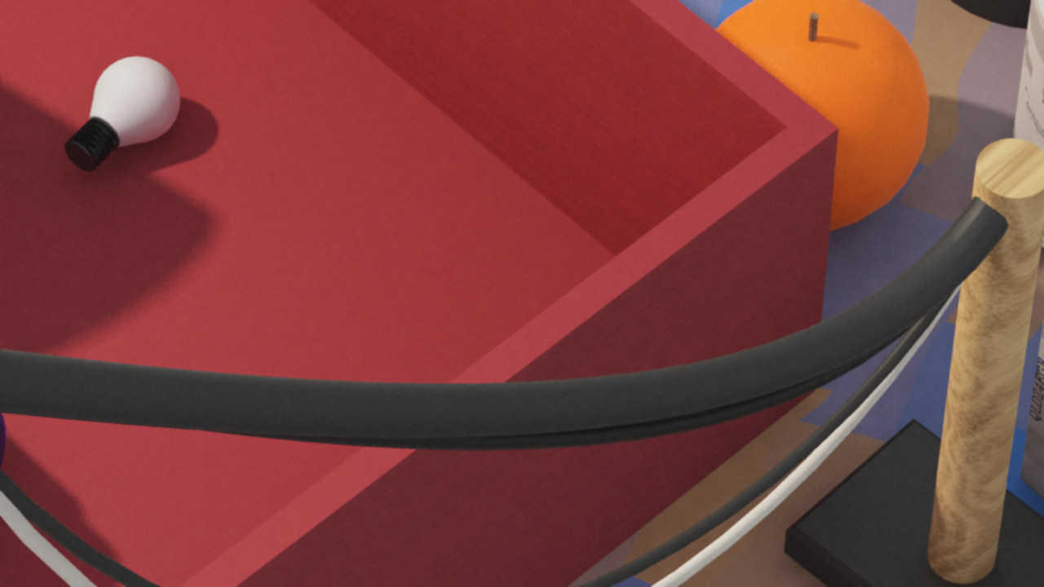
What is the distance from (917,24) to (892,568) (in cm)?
21.0

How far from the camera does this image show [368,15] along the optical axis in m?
1.465

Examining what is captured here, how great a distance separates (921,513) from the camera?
136.3 centimetres

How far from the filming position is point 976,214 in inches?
47.96

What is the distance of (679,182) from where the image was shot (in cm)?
137.5

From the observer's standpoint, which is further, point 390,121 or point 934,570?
point 390,121

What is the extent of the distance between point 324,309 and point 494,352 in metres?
0.163

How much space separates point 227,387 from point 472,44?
0.467m

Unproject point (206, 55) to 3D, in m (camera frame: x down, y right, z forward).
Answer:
(-0.072, -0.095, 1.477)

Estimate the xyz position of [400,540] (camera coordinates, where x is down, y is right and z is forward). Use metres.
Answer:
(0.064, -0.032, 1.272)

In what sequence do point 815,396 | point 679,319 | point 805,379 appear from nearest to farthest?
point 805,379 → point 679,319 → point 815,396

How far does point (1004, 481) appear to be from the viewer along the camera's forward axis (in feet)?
4.321

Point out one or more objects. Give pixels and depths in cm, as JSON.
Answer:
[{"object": "bulb", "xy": [126, 111], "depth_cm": 143.7}]

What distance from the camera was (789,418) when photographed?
1.400m

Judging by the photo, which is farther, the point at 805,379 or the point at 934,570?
the point at 934,570

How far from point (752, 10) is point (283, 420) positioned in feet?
1.494

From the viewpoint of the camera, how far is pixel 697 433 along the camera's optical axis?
1.365m

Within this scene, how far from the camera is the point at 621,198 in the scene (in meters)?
1.408
